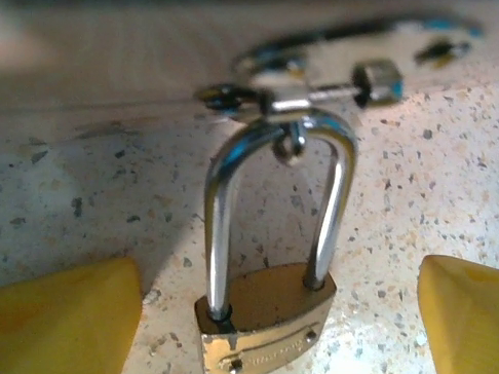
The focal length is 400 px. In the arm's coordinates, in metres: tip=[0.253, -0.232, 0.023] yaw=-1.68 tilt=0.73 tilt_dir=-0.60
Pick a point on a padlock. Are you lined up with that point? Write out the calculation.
Padlock: at (261, 320)
Going straight down, the gripper lands at: (276, 276)
Gap right in the picture ≈ -0.008 m
Gap up in the picture ≈ -0.006 m
Picture right, in the arm's axes = (cos(yaw), sin(yaw)) = (cos(-1.68), sin(-1.68)) = (-0.109, -0.994)
Picture up, in the arm's axes = (-sin(yaw), cos(yaw)) = (0.994, -0.109)
Move = gap right × picture right + gap up × picture up = -0.008 × (-0.109, -0.994) + (-0.006) × (0.994, -0.109) = (-0.005, 0.009) m
Target = tip + move = (0.253, -0.232) + (-0.005, 0.009) = (0.248, -0.223) m
Length of the move = √((-0.005)² + 0.009²) = 0.010 m
Lined up (within 0.02 m)? 0.010 < 0.02, so yes
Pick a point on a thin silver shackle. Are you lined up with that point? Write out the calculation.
Thin silver shackle: at (217, 196)
Going straight down, the gripper lands at: (276, 276)
Gap right in the picture ≈ -0.022 m
Gap up in the picture ≈ 0.019 m
Picture right, in the arm's axes = (cos(yaw), sin(yaw)) = (cos(-1.68), sin(-1.68)) = (-0.109, -0.994)
Picture up, in the arm's axes = (-sin(yaw), cos(yaw)) = (0.994, -0.109)
Move = gap right × picture right + gap up × picture up = -0.022 × (-0.109, -0.994) + 0.019 × (0.994, -0.109) = (0.021, 0.020) m
Target = tip + move = (0.253, -0.232) + (0.021, 0.020) = (0.274, -0.212) m
Length of the move = √(0.021² + 0.020²) = 0.029 m
Lined up (within 0.02 m)? 0.029 ≥ 0.02, so no
